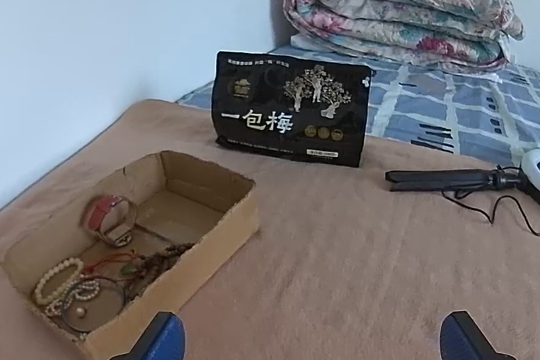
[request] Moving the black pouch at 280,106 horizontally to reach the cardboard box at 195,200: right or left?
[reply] left
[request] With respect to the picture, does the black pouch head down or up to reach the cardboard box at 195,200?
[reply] down
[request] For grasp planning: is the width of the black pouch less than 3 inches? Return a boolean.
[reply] false
